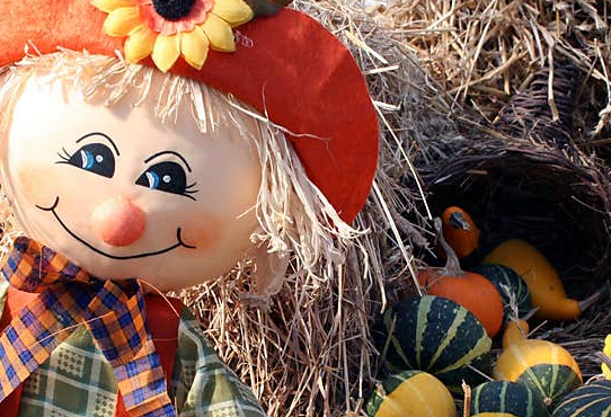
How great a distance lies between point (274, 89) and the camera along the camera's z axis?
1558mm

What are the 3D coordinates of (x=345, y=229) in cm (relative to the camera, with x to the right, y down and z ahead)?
(6, 3, 158)

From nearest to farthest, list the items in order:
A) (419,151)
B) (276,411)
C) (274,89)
(274,89), (276,411), (419,151)

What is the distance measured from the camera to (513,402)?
2.02 m

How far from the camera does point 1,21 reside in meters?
1.57

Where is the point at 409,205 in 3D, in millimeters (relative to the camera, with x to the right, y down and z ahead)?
(248, -7, 2445)

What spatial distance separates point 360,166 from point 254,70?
24cm

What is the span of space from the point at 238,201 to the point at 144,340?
27 cm

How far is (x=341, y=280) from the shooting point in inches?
81.8

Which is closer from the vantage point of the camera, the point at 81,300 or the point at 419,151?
the point at 81,300

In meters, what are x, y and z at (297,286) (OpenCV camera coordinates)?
(-0.02, 0.16, 2.06)

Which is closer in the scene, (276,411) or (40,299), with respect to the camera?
(40,299)

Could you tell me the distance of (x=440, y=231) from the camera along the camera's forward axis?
2444 millimetres

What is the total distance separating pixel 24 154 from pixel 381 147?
1001mm

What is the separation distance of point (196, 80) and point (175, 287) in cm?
34

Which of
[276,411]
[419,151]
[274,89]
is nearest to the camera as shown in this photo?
[274,89]

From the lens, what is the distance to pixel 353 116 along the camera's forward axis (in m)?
1.61

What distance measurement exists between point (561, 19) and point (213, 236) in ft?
5.41

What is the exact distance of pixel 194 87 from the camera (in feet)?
5.06

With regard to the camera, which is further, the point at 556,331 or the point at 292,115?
the point at 556,331

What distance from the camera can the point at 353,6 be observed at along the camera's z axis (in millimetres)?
2603

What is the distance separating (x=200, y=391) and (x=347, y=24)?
3.44ft

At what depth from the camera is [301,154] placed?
5.28 feet
